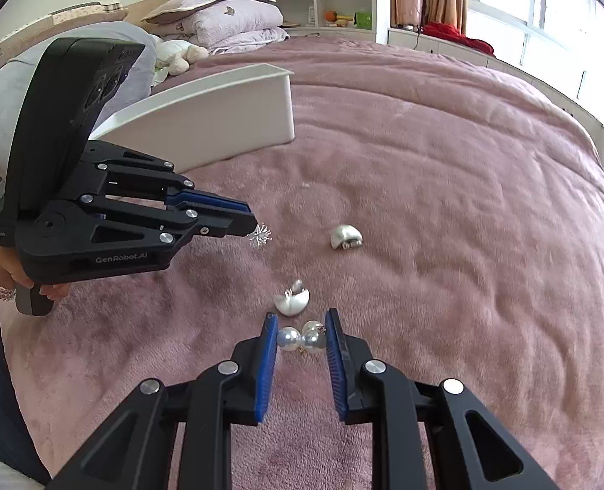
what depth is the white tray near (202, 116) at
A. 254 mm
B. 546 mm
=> A. 254 mm
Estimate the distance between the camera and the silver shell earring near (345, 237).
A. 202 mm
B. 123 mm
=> A. 202 mm
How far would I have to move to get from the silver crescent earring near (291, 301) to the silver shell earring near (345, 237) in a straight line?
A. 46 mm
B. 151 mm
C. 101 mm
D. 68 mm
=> D. 68 mm
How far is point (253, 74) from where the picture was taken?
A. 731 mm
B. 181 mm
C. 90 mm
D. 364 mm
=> D. 364 mm
